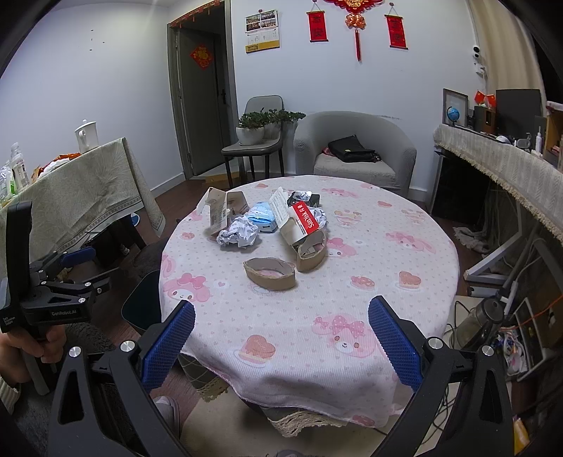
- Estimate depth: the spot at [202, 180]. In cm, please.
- Somewhere near 229.7 cm.
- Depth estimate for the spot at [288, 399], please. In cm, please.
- It's 15.8 cm away.
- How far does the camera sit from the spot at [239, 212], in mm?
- It's about 311 mm away.
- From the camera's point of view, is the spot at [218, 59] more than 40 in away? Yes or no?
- yes
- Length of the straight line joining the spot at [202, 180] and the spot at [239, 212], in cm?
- Close to 224.2 cm.
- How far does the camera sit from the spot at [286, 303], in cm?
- 22.1 cm, roughly.
